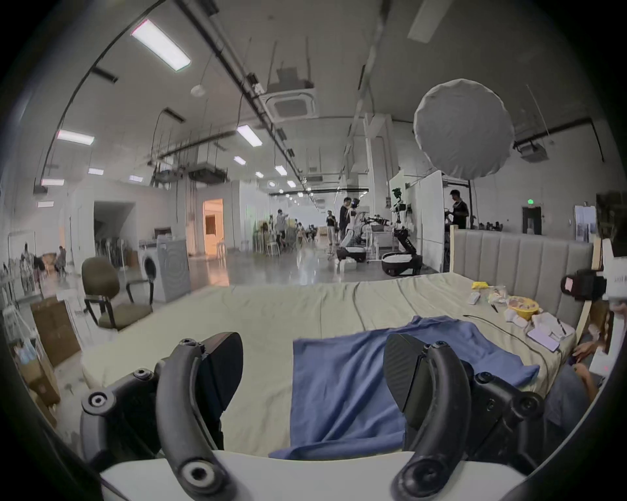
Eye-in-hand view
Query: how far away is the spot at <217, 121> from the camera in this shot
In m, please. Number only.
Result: 5.02
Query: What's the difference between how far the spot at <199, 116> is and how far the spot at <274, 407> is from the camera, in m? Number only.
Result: 4.24
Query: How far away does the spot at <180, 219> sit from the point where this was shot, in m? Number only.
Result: 6.29
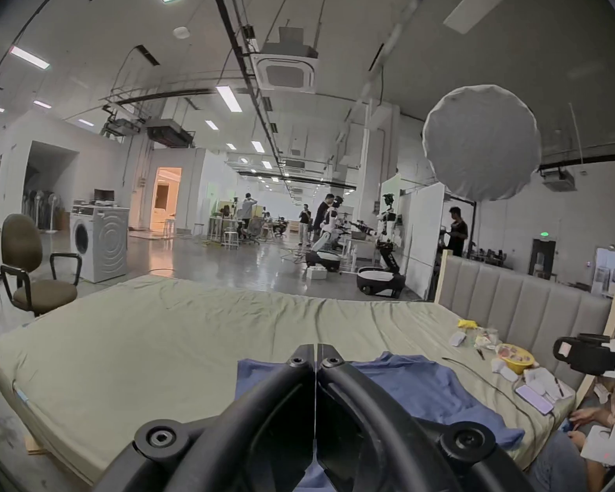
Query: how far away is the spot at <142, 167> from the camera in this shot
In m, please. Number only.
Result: 5.95
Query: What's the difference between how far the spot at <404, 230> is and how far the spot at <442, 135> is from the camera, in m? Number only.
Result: 2.85
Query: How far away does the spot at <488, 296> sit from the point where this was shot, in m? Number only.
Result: 0.89
